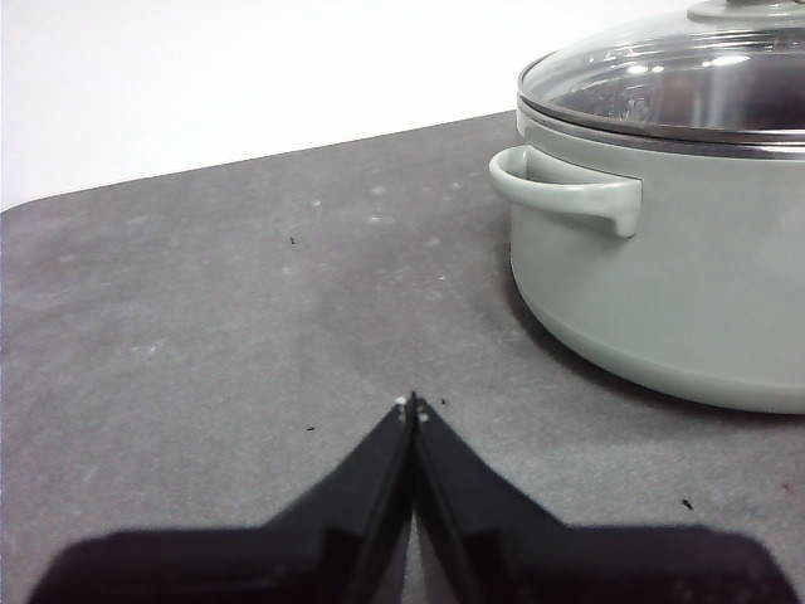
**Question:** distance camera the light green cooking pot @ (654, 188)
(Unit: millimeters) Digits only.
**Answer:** 225

